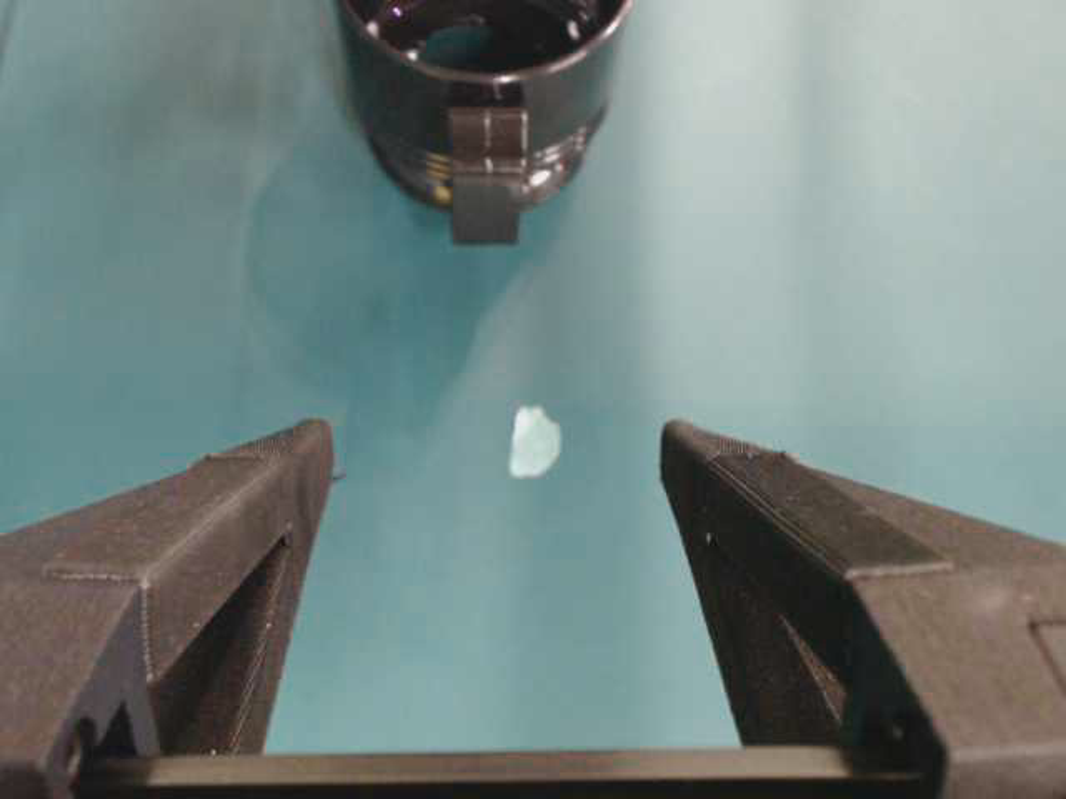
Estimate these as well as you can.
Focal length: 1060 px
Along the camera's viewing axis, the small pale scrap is 10.5 in out.
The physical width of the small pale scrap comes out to 0.5 in.
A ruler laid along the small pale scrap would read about 0.7 in.
